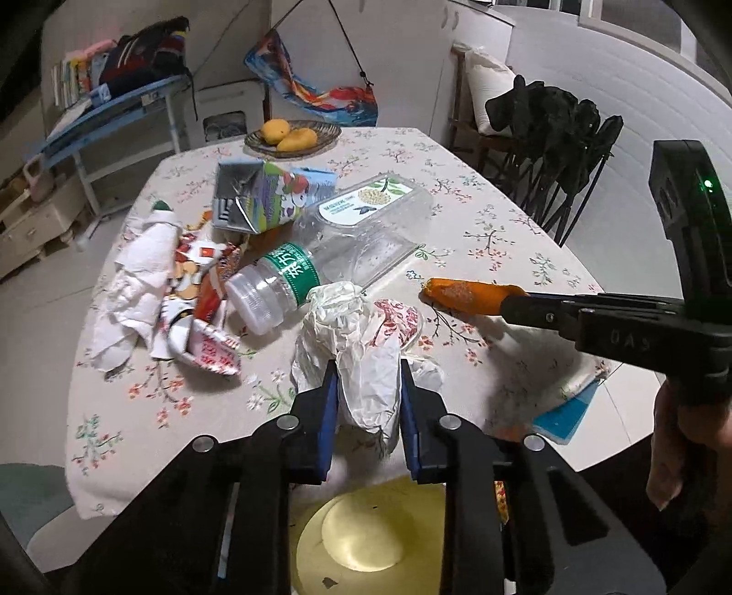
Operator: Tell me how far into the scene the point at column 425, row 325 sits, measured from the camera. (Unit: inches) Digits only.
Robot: 7.4
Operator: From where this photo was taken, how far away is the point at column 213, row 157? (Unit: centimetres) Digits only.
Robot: 35.3
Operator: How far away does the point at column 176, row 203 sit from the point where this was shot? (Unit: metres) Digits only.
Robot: 0.270
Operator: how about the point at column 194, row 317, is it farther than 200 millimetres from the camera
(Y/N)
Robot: N
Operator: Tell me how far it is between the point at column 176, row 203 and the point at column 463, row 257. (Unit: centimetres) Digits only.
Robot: 32.3
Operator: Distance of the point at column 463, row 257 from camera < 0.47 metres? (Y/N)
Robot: Y
